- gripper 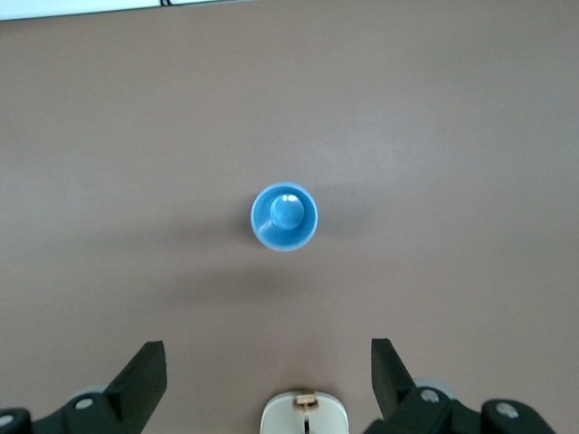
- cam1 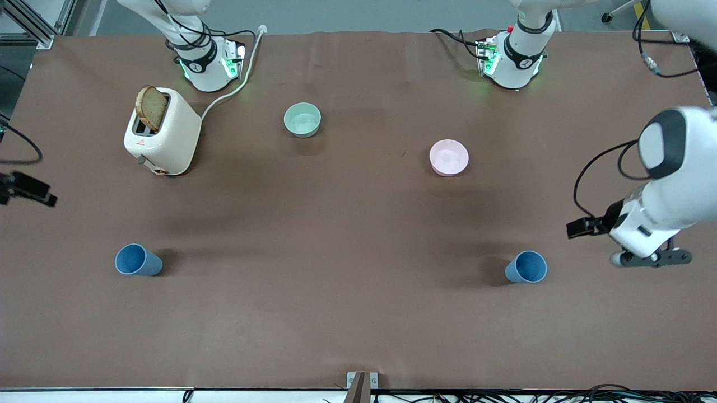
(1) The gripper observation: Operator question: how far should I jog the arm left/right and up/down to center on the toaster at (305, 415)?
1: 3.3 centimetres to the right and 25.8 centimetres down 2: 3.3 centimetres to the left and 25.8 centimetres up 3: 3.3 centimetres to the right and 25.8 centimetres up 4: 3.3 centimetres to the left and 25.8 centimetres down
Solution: 1
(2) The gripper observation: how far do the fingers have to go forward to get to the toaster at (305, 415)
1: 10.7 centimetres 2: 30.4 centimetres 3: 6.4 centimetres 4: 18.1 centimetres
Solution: 2
